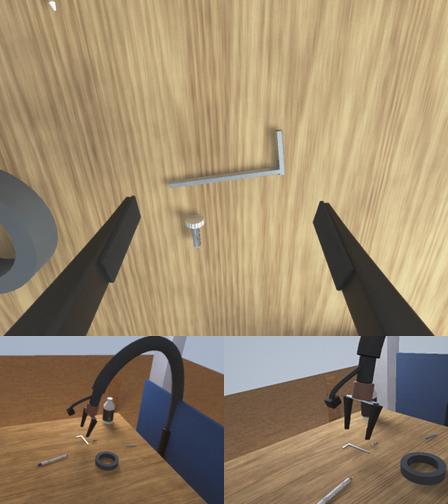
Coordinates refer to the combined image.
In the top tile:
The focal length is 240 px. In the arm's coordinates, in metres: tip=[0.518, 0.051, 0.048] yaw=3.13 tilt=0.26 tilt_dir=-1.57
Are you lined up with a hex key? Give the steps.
Hex key: pixel (241, 174)
Going straight down, the gripper lands at: (227, 171)
Error right in the picture ≈ 0.010 m
Error up in the picture ≈ 0.000 m
Picture right, in the arm's axes = (cos(yaw), sin(yaw)) = (cos(3.13), sin(3.13)) = (-1.000, 0.012)
Picture up, in the arm's axes = (-sin(yaw), cos(yaw)) = (-0.012, -1.000)
Move = error right × picture right + error up × picture up = 0.010 × (-1.000, 0.012) + 0.000 × (-0.012, -1.000) = (-0.010, 0.000) m
Goal = tip + move = (0.518, 0.051) + (-0.010, 0.000) = (0.508, 0.051) m
Length of the move = √((-0.010)² + 0.000²) = 0.010 m
Lined up (within 0.02 m)? 0.010 < 0.02, so yes
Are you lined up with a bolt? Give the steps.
Bolt: pixel (195, 225)
Going straight down, the gripper lands at: (227, 171)
Error right in the picture ≈ -0.024 m
Error up in the picture ≈ -0.038 m
Picture right, in the arm's axes = (cos(yaw), sin(yaw)) = (cos(3.13), sin(3.13)) = (-1.000, 0.012)
Picture up, in the arm's axes = (-sin(yaw), cos(yaw)) = (-0.012, -1.000)
Move = error right × picture right + error up × picture up = -0.024 × (-1.000, 0.012) + (-0.038) × (-0.012, -1.000) = (0.024, 0.038) m
Goal = tip + move = (0.518, 0.051) + (0.024, 0.038) = (0.542, 0.089) m
Length of the move = √(0.024² + 0.038²) = 0.045 m
Lined up (within 0.02 m)? 0.045 ≥ 0.02, so no
